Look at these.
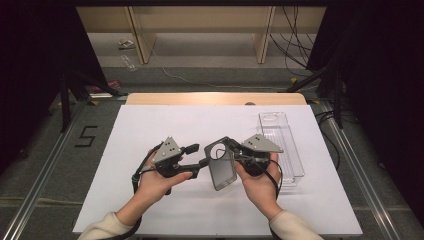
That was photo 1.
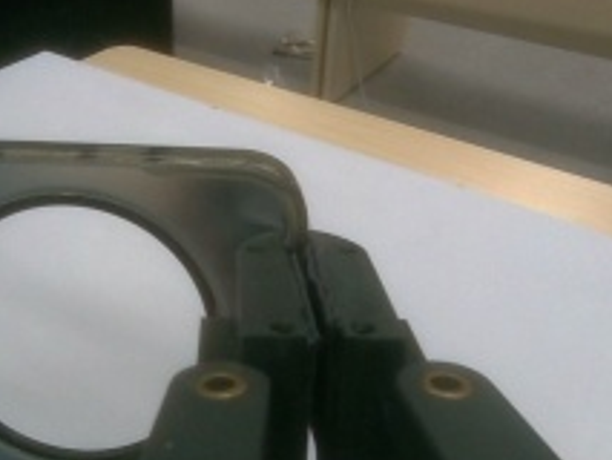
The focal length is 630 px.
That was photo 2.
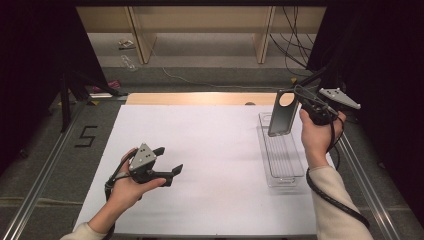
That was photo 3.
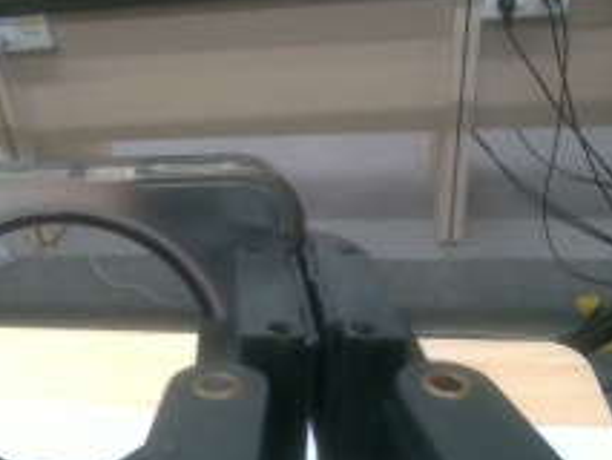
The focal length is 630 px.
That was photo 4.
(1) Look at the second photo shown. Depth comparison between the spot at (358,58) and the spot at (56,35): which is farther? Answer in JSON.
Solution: {"result": "spot at (358,58)"}
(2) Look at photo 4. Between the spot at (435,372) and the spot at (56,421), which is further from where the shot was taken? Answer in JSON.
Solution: {"result": "spot at (56,421)"}
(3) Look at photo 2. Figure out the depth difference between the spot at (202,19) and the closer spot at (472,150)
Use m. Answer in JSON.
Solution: {"result_m": 1.93}
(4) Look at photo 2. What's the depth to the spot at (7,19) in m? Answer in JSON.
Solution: {"result_m": 1.21}
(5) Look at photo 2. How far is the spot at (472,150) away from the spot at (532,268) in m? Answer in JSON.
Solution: {"result_m": 0.16}
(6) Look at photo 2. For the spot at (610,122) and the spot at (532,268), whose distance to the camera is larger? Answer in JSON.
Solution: {"result": "spot at (610,122)"}
